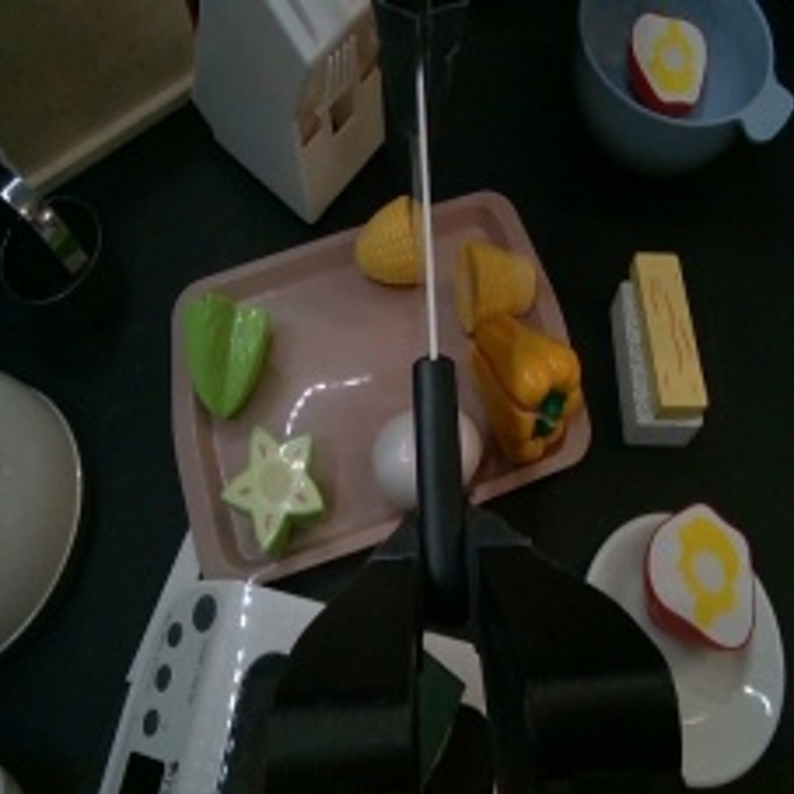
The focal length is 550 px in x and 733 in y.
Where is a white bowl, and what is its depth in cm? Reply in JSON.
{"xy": [5, 526], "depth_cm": 22.7}
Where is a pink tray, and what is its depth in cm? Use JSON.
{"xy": [327, 281], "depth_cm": 29.7}
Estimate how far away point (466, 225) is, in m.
0.31
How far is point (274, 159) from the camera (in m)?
0.29
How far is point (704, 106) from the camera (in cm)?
32.0
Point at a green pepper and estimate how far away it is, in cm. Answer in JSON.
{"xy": [225, 351], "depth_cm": 26.5}
